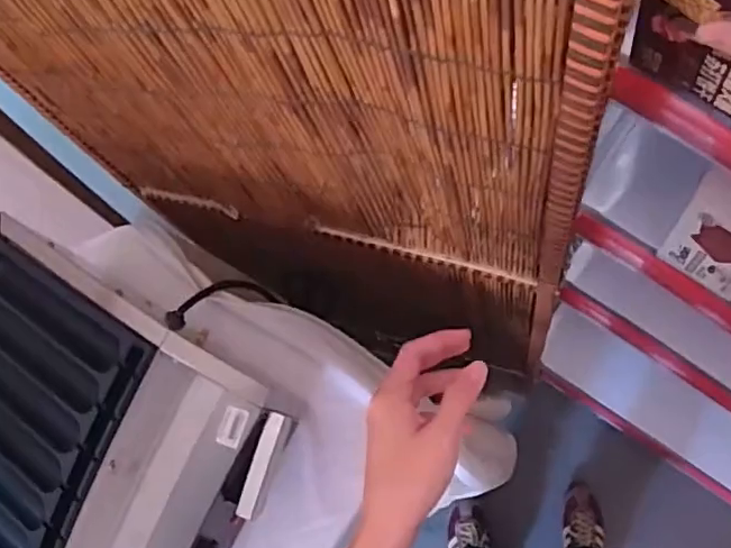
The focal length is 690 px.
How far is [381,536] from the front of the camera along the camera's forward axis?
1.336ft

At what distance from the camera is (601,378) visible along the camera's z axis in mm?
1433

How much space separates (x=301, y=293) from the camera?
0.96 m

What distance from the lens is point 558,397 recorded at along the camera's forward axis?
1.47 meters

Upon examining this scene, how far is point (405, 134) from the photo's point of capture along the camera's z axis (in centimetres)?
44.4

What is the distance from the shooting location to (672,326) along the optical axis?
947mm

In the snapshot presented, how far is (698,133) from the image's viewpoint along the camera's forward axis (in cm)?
45.8

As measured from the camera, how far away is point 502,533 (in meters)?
1.40

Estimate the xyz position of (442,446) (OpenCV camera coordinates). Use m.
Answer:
(0.047, 0.107, 0.419)

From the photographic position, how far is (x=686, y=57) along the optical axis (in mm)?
391
